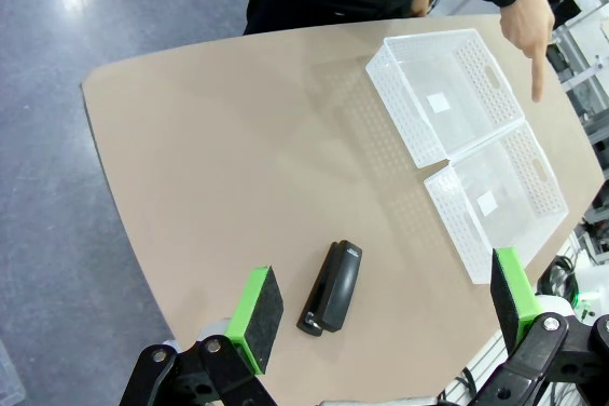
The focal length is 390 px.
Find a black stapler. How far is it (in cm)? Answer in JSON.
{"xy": [327, 306], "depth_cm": 40.7}
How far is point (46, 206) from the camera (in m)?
1.006
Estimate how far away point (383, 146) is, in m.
0.604
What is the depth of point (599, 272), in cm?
90.3
